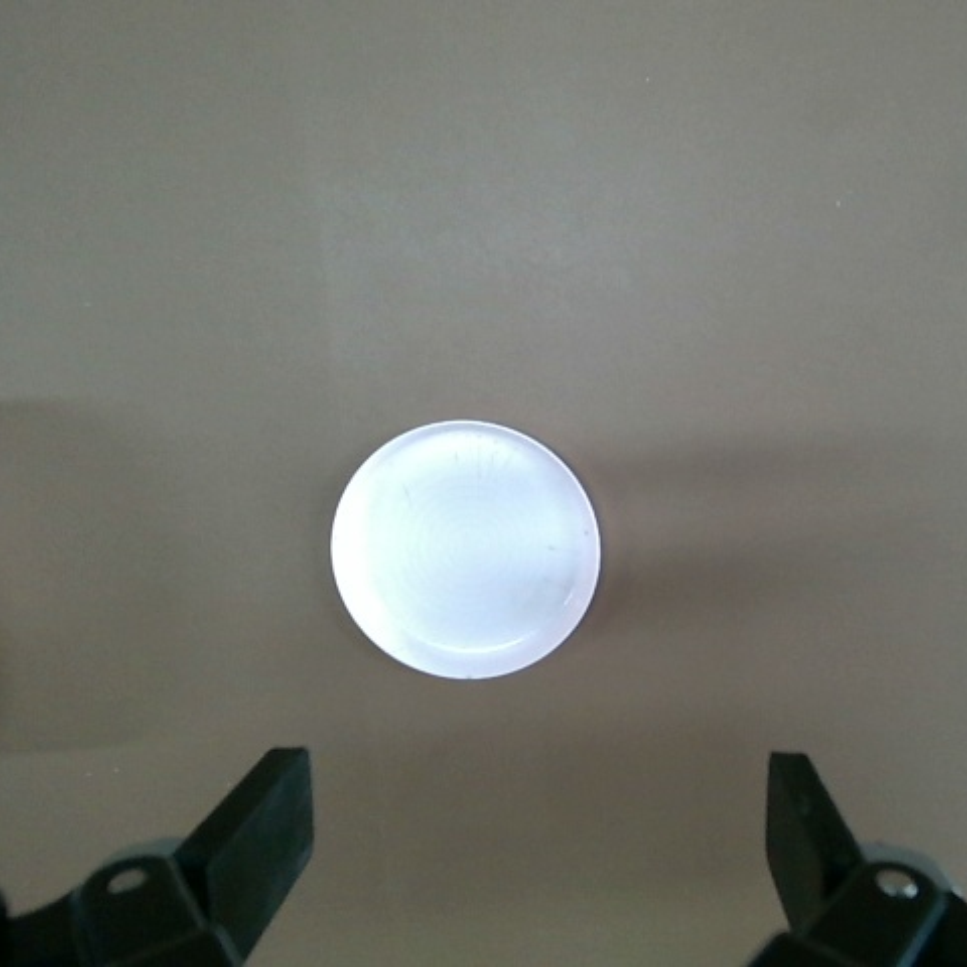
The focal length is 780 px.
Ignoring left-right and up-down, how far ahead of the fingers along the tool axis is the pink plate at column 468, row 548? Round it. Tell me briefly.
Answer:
About 39 centimetres along the axis.
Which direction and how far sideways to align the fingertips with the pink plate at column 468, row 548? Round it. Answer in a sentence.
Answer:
My estimate is 8 centimetres left.
